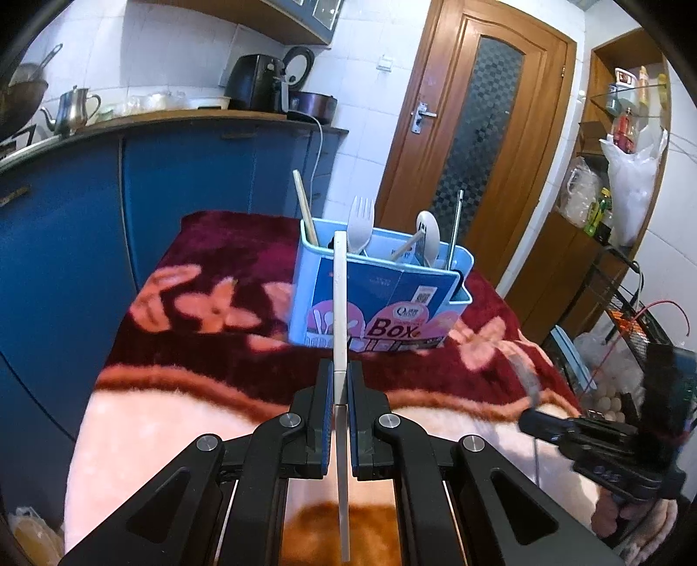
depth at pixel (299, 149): 97.7 cm
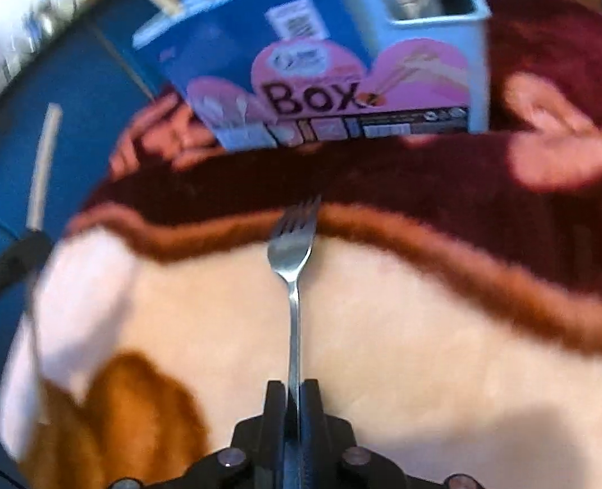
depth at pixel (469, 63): 13.2 cm
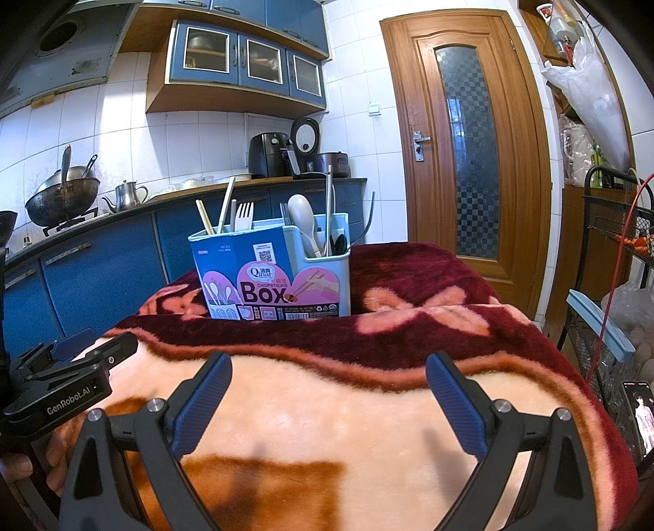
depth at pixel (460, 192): 117.1 cm
